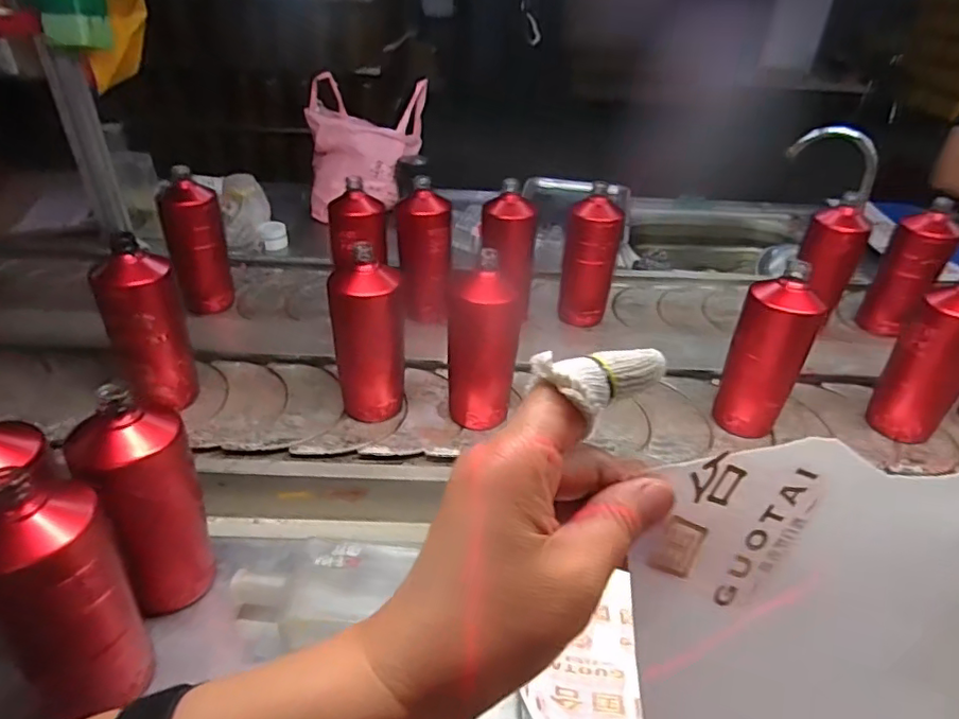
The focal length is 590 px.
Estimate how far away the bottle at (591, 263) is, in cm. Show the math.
Edges: (600, 181), (583, 327)
Real size ≈ 21.7 cm
Apparent size = √((600 - 583)² + (327 - 181)²) = 147 px
Depth = focal length · real size / apparent size = 590 · 21.7 / 147 = 87.1 cm
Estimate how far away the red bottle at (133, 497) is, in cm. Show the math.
Edges: (97, 391), (203, 596)
Real size ≈ 18.7 cm
Apparent size = √((203 - 97)² + (596 - 391)²) = 231 px
Depth = focal length · real size / apparent size = 590 · 18.7 / 231 = 47.8 cm
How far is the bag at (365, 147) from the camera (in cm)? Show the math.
Edges: (327, 70), (326, 223)
Real size ≈ 32.2 cm
Apparent size = √((327 - 326)² + (223 - 70)²) = 153 px
Depth = focal length · real size / apparent size = 590 · 32.2 / 153 = 124.2 cm
